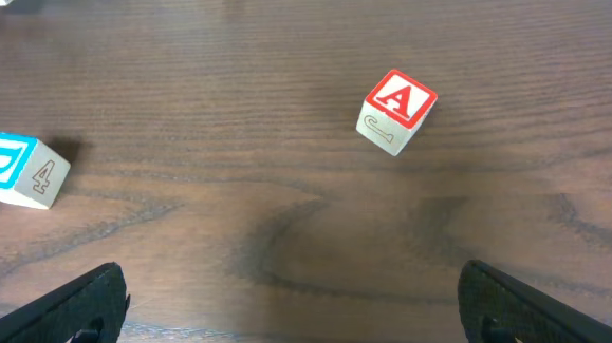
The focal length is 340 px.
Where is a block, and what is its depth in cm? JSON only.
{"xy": [16, 170], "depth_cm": 16.8}
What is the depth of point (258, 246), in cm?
18.0
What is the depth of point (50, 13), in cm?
25.9
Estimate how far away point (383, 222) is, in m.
0.184
